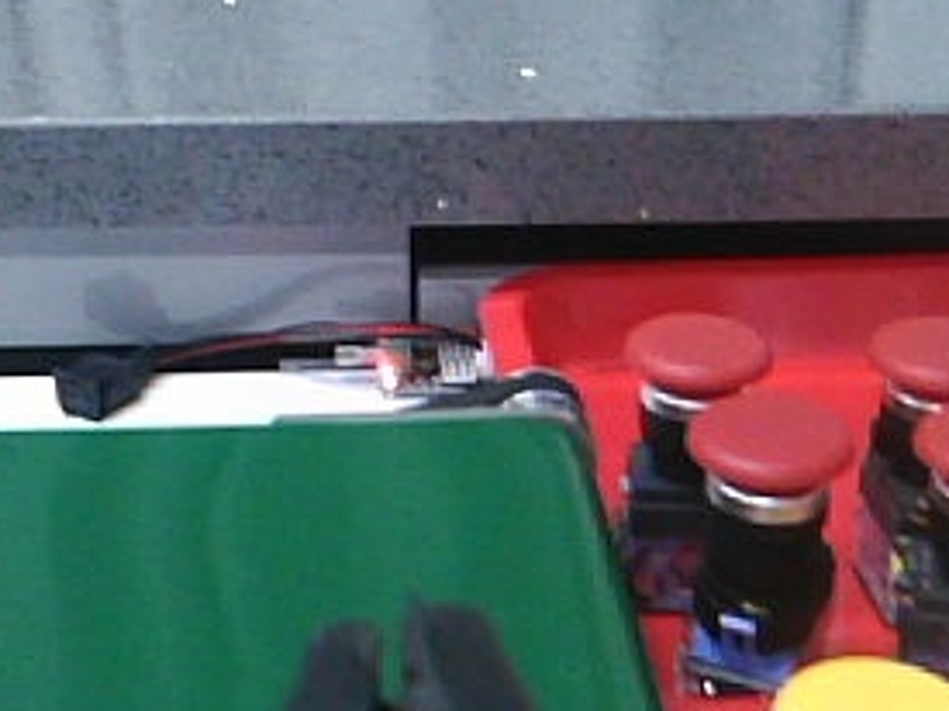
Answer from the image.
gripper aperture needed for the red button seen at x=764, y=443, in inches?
1.4
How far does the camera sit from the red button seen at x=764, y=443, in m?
0.392
